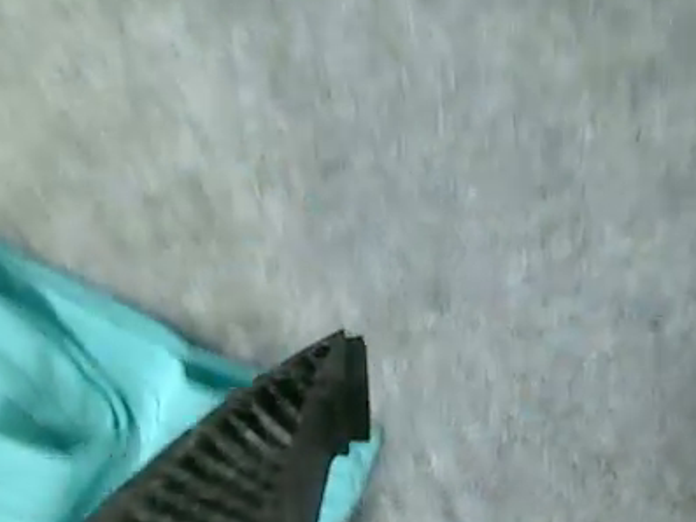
Can you tell how far the teal shirt seen at x=2, y=426 is from the camera? Give it in cm. Format: JSON
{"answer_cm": 23.1}

how far away is pixel x=369, y=251 from the camera in this shot
Give it in cm. Format: JSON
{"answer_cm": 22.1}

Could you estimate how far pixel x=123, y=395 is from the camera? Give it in cm. Format: JSON
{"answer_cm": 23.3}

Could you work out the distance between pixel x=333, y=505 and the teal shirt seen at x=2, y=426? Give it in cm. Format: JSON
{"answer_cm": 9.4}

Can you tell how far pixel x=104, y=184 is from the camera? Give it in cm. Format: JSON
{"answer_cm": 23.0}

please estimate depth for pixel x=616, y=95
Give it in cm. Format: JSON
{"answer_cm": 20.6}

What's the camera depth reading for pixel x=411, y=347? Give it in cm. Format: JSON
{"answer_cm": 22.2}

